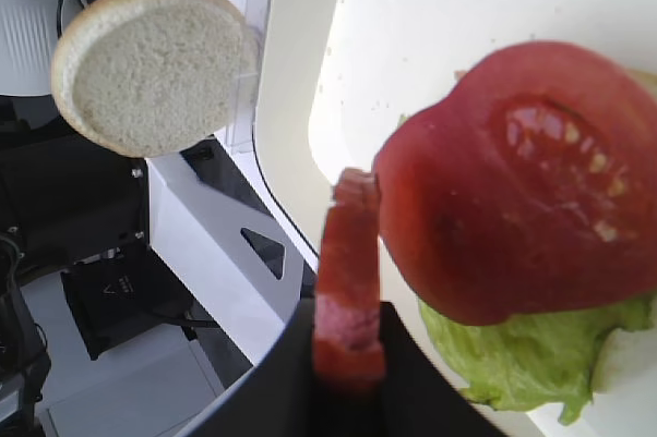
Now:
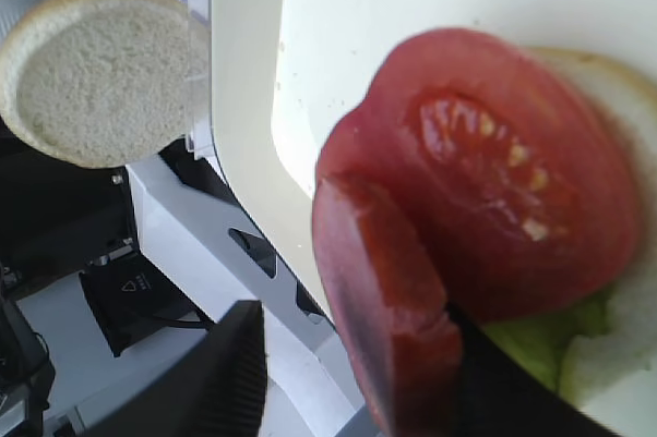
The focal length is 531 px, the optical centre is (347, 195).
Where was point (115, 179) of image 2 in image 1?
[134, 172]
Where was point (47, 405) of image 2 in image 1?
[39, 397]
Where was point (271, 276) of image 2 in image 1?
[278, 277]
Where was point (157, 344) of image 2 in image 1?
[135, 349]
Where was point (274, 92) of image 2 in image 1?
[316, 94]
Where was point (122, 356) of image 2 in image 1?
[99, 360]
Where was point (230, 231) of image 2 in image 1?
[243, 230]
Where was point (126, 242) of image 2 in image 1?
[137, 236]
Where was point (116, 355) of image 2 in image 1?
[93, 358]
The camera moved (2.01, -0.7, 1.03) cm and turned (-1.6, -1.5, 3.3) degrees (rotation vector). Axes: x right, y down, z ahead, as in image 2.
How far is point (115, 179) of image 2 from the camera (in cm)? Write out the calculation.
Same point in image 1: (134, 172)
Lens distortion: small
With the camera's turn undone = (134, 172) rotated by (1.6, 1.5, -3.3) degrees = (148, 169)
Disparity in x = 148 − 115 = 33 px
Pixels from centre = 148 − 347 = -199 px
Depth = (focal length × move right − pixels from centre × move ahead) ÷ disparity = (531 × 2.01 − (-199) × 1.03) ÷ 33 = (1067.31 − (-204.97)) ÷ 33 = 1272.28 ÷ 33 = 38.6 cm
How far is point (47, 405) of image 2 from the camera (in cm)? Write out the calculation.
Same point in image 1: (39, 397)
Lens distortion: small
With the camera's turn undone = (39, 397) rotated by (1.6, 1.5, -3.3) degrees = (72, 394)
Disparity in x = 72 − 47 = 25 px
Pixels from centre = 72 − 347 = -275 px
Depth = (focal length × move right − pixels from centre × move ahead) ÷ disparity = (531 × 2.01 − (-275) × 1.03) ÷ 25 = (1067.31 − (-283.25)) ÷ 25 = 1350.56 ÷ 25 = 54.0 cm
